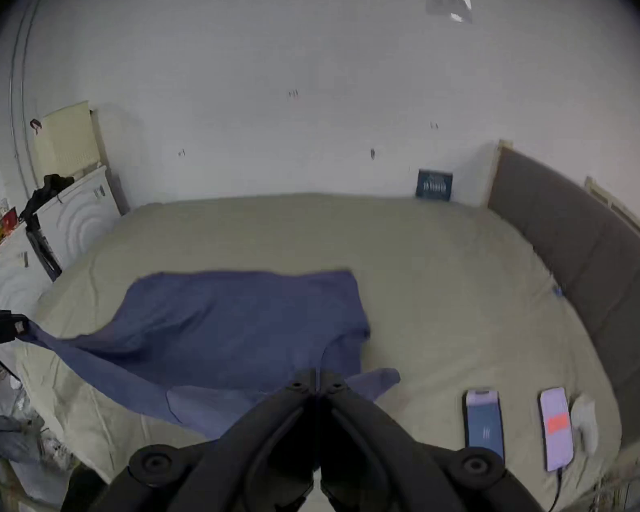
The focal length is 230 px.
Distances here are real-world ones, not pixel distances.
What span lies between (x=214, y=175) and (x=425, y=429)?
1.29 meters

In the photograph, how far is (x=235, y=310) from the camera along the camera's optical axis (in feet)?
1.50

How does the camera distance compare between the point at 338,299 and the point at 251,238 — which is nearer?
the point at 338,299

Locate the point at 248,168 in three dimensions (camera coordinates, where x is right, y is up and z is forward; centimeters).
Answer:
(-35.3, 43.5, 105.4)

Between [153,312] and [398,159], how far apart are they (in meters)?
1.07

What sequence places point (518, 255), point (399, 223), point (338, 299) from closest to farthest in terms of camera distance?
point (338, 299)
point (518, 255)
point (399, 223)

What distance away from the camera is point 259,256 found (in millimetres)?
631

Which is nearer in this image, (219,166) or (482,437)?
(482,437)

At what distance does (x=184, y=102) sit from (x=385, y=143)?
1002mm

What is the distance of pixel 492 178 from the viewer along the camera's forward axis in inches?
33.35

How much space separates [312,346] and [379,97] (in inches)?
38.01

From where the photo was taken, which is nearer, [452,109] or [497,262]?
[497,262]

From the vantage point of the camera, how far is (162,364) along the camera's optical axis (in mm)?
345

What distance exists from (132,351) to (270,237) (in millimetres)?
507

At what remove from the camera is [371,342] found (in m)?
0.40

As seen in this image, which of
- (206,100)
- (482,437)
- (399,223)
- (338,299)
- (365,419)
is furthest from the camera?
(206,100)

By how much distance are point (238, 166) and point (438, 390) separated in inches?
45.97

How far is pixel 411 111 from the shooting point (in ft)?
2.68

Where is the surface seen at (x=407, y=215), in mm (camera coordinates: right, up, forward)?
(329, 154, 820)

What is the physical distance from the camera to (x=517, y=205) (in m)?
0.66

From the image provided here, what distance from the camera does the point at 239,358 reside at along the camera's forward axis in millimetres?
363

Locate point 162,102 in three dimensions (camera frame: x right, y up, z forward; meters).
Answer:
(-0.826, 0.824, 0.849)

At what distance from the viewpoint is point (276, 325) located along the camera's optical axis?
422mm
